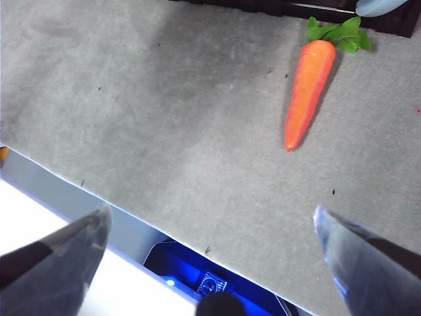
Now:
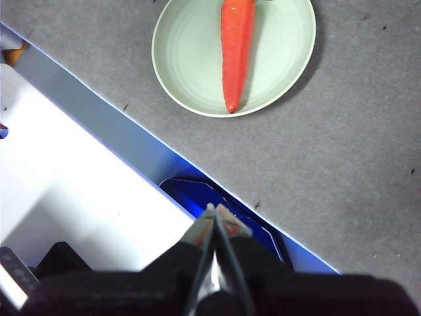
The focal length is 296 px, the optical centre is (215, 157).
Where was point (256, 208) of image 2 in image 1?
[206, 253]
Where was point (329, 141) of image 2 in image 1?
[259, 178]
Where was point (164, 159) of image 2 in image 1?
hidden
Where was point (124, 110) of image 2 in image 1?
[82, 185]
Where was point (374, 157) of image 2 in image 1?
[298, 186]
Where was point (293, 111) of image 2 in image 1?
[225, 158]
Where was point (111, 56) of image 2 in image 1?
[67, 140]
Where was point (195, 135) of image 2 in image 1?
[145, 195]
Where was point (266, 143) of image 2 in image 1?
[206, 190]
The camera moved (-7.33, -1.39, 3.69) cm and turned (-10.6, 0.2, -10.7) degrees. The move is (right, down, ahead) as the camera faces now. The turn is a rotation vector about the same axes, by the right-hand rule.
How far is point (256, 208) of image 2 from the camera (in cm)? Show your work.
Same point in image 1: (206, 253)
Lens distortion: small
With the camera's turn undone = (206, 253) rotated by (10.6, -0.2, 10.7) degrees = (193, 192)
Shift in x = 193 - 256 = -63 px
Pixels from centre = 193 - 215 = -22 px
Depth = (focal length * move right - pixels from centre * move ahead) / shift = (296 * (-7.33) - (-22) * 3.69) / (-63) = (-2169.68 - (-81.18)) / (-63) = -2088.5 / (-63) = 33.2 cm
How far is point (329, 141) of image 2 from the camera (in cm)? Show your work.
Same point in image 1: (259, 178)
Lens distortion: small
With the camera's turn undone = (259, 178) rotated by (10.6, -0.2, 10.7) degrees = (258, 131)
Shift in x = 258 - 329 = -71 px
Pixels from centre = 258 - 215 = 43 px
Depth = (focal length * move right - pixels from centre * move ahead) / shift = (296 * (-7.33) - 43 * 3.69) / (-71) = (-2169.68 - 158.67) / (-71) = -2328.35 / (-71) = 32.8 cm
